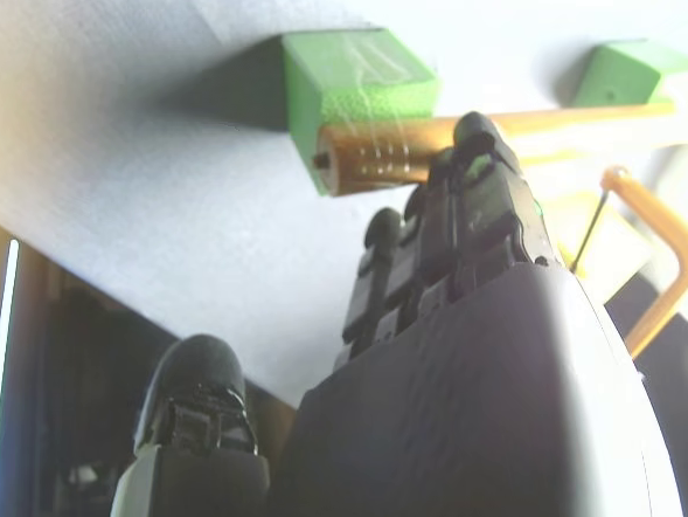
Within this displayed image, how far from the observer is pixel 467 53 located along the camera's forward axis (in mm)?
253

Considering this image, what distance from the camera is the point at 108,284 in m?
0.275

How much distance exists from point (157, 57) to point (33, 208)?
108 mm

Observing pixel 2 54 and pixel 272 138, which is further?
pixel 272 138

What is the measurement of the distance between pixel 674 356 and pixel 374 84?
716 millimetres

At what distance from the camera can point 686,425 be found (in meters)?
0.549

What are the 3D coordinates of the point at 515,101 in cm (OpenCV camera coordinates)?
(13.6, -12.4, 29.7)

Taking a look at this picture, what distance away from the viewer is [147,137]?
21.5 centimetres

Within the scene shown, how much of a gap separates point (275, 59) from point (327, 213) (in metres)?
0.118

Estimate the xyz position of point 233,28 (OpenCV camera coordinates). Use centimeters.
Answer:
(-5.3, -11.1, 19.5)

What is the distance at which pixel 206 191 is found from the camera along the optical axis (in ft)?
0.825

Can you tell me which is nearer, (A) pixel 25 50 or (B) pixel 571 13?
(A) pixel 25 50

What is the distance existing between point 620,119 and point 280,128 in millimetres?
205

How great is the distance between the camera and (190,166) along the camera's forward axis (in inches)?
9.31

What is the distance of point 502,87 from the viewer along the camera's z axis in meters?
0.283

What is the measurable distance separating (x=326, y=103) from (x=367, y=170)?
34 millimetres

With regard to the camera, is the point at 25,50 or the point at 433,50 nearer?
the point at 25,50

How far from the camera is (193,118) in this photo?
218 mm

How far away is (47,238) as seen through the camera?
23.4 cm

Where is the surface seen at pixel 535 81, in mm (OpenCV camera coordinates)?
(149, -138, 291)

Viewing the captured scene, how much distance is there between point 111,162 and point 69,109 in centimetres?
3.2
